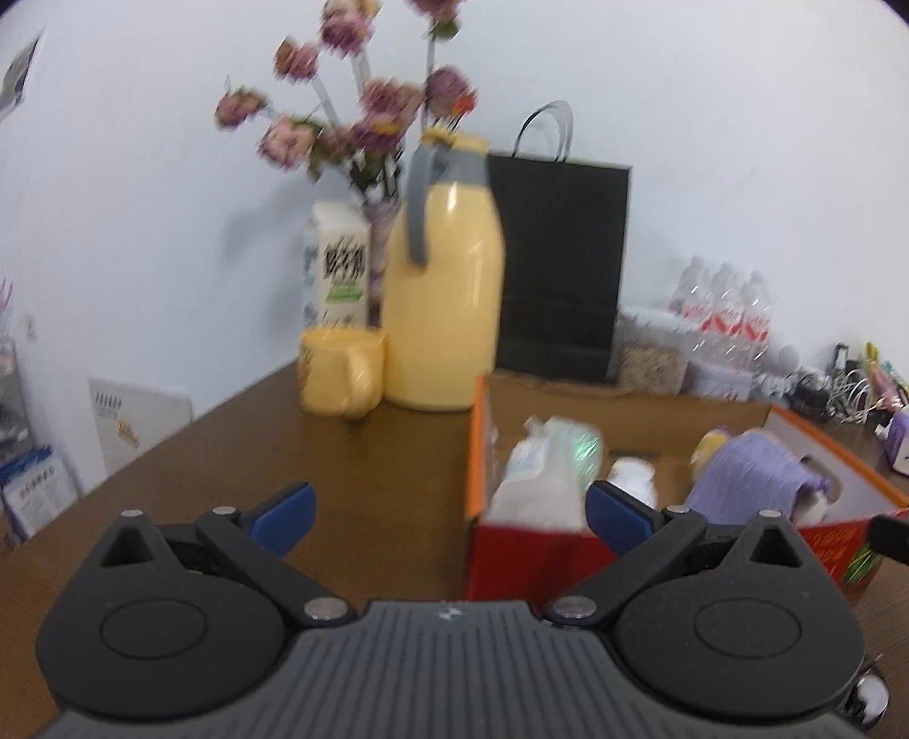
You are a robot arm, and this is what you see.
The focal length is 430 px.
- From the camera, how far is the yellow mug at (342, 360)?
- 0.412 meters
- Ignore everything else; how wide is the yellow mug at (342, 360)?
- 0.094 meters
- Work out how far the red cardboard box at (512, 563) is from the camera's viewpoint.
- 0.169 meters
